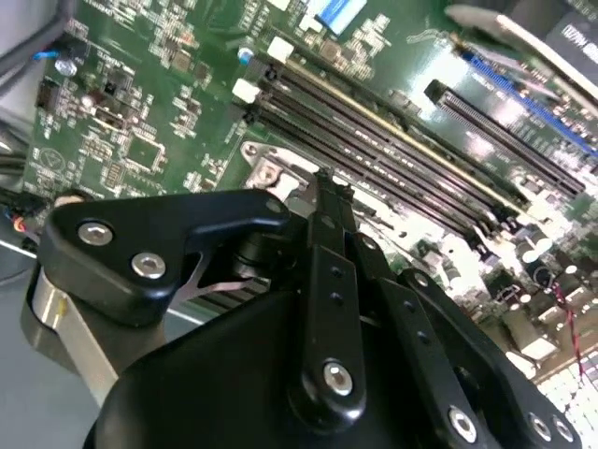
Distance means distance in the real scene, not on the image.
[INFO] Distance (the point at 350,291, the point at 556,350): 19.5 cm.
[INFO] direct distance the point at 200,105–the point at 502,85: 13.2 cm.
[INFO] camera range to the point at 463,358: 9.5 cm.
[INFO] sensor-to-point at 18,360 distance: 17.2 cm.
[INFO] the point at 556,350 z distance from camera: 21.3 cm.
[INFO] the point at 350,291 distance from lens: 8.8 cm.
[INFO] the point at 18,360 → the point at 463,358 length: 19.2 cm.
